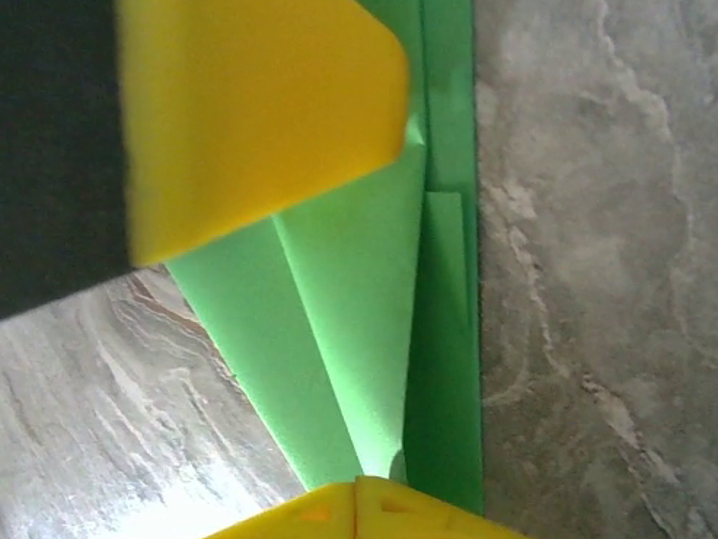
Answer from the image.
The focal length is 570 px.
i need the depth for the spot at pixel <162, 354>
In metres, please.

0.150 metres.

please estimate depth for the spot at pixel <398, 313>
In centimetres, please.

9.4 centimetres.

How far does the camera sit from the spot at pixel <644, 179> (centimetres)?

7.2 centimetres.

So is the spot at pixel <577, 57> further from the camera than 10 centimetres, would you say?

No.

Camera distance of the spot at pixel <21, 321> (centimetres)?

20.7 centimetres.

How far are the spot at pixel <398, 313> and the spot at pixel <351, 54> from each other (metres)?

0.043 metres.

